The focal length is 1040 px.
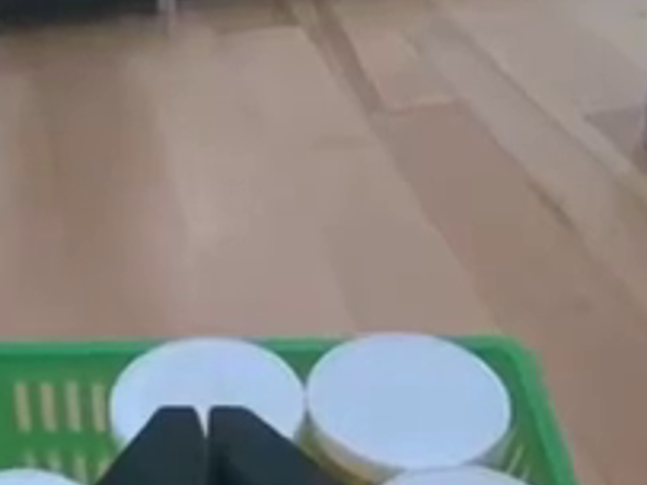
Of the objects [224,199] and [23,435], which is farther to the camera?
[224,199]

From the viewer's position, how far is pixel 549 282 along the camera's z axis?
394mm

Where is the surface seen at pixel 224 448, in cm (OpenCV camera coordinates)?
(-0.9, 1.8, 9.1)

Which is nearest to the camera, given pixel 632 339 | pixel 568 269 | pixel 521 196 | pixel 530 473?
pixel 530 473

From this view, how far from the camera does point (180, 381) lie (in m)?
0.242

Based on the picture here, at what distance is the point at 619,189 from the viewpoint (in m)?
0.446

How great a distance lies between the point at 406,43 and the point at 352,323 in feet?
0.759

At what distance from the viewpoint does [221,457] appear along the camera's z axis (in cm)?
9.0

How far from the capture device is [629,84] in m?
0.523

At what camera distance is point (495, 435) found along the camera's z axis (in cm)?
23.3

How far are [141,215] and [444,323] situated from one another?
0.427 feet

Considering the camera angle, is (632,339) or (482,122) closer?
(632,339)

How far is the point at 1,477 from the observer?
211 millimetres

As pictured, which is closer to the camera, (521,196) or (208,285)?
(208,285)

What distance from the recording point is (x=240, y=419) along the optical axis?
0.100m

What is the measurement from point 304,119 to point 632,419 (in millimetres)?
213

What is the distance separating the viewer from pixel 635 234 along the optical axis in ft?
1.380

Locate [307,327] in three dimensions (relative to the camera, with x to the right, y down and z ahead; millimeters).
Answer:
(-7, 30, 367)

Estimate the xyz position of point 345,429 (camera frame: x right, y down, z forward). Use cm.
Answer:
(0.4, 4.1, 23.3)

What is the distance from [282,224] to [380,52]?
16.2 centimetres

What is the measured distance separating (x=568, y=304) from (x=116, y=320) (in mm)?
158

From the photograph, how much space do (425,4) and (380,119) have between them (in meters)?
0.137

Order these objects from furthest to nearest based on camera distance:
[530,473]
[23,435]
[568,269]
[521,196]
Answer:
[521,196]
[568,269]
[23,435]
[530,473]
